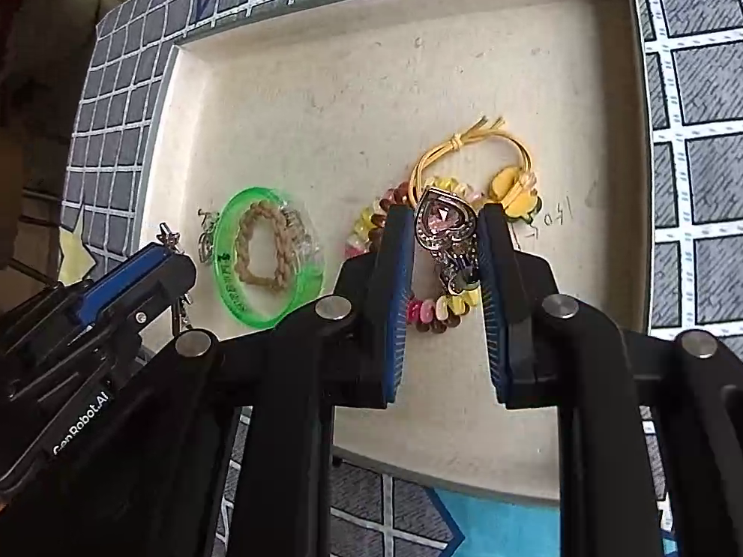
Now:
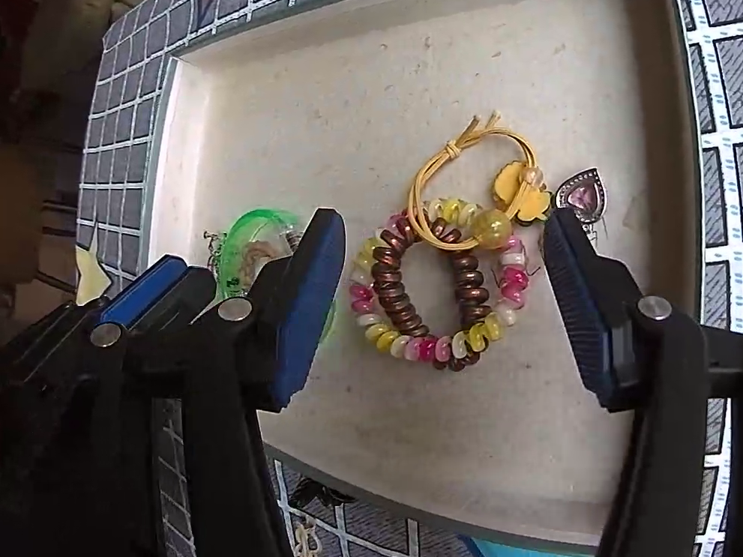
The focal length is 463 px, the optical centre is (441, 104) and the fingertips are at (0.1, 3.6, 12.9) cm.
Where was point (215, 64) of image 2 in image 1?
[214, 54]
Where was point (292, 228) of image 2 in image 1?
[287, 204]
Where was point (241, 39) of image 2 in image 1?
[239, 32]
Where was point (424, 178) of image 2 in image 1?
[425, 163]
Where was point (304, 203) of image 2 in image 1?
[298, 183]
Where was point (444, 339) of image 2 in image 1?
[428, 302]
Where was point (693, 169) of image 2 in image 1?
[647, 161]
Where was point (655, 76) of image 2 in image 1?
[618, 79]
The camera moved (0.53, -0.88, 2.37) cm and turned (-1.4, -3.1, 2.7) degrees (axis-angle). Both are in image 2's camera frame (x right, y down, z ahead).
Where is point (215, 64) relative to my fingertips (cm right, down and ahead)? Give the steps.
Same point in image 1: (214, 54)
Lens distortion: large, but it mostly cancels out here
With the camera's turn undone = (214, 54) rotated by (1.4, 3.1, -2.7) degrees = (241, 54)
Parallax in x = 241 − 215 = 26 px
Pixels from centre = 241 − 441 = -200 px
Depth = (focal length × move right − pixels from centre × move ahead) / parallax = (463 × 0.53 − (-200) × 2.37) / 26 = (245.39 − (-474)) / 26 = 719.39 / 26 = 27.7 cm
Right of the camera ≈ -14.9 cm
Down from the camera ≈ -2.6 cm
From the fingertips = (right, down, depth) − fingertips = (-14.9, -2.6, 27.7) − (0.1, 3.6, 12.9) = (-15.0, -6.2, 14.8) cm
Between the fingers? no
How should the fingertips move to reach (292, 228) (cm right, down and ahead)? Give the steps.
Same point in image 1: (287, 204)
Lens distortion: small
With the camera's turn undone = (287, 204) rotated by (1.4, 3.1, -2.7) degrees = (320, 197)
Parallax in y = 197 − 228 = -31 px
Pixels from centre = 197 − 104 = 93 px
Depth = (focal length × move down − pixels from centre × move ahead) / parallax = (463 × (-0.88) − 93 × 2.37) / (-31) = (-407.44 − 220.41) / (-31) = -627.85 / (-31) = 20.3 cm
Right of the camera ≈ -6.9 cm
Down from the camera ≈ 5.8 cm
From the fingertips = (right, down, depth) − fingertips = (-6.9, 5.8, 20.3) − (0.1, 3.6, 12.9) = (-7.0, 2.2, 7.4) cm
Between the fingers? no
